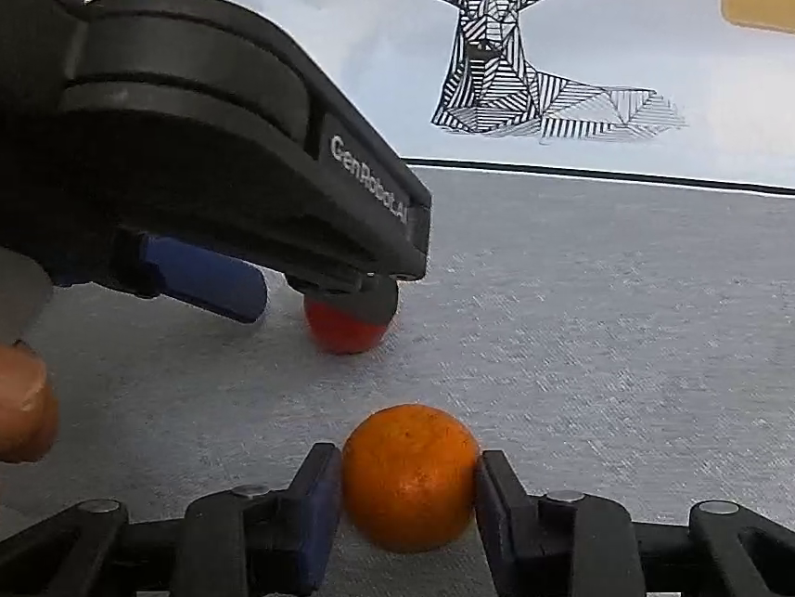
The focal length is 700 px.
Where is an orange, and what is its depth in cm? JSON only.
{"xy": [412, 478], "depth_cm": 13.2}
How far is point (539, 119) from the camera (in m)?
0.334
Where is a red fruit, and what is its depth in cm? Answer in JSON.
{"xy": [344, 334], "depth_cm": 22.4}
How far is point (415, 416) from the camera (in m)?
0.142
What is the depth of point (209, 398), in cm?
22.7
